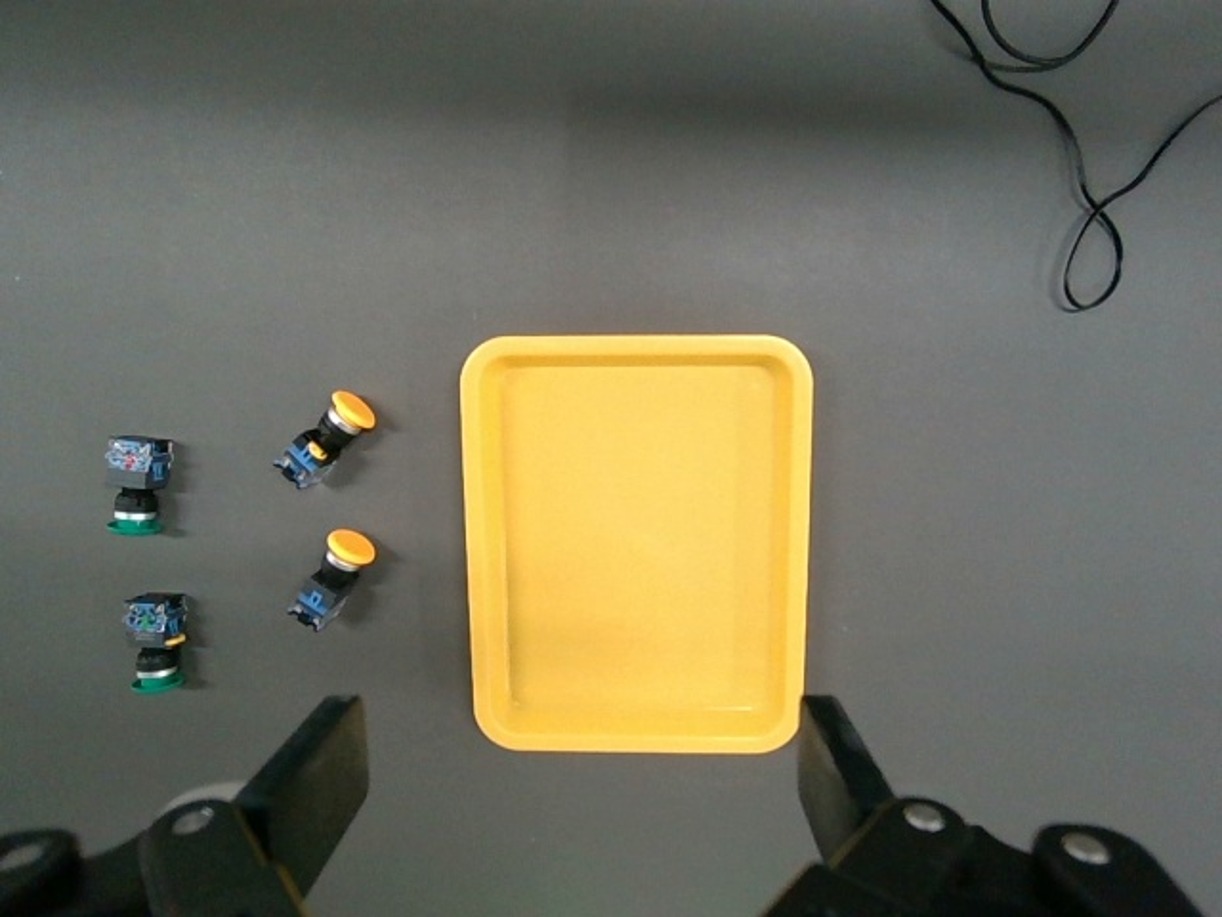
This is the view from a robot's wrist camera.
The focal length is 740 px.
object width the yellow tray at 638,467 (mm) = 268
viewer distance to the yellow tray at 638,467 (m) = 0.60
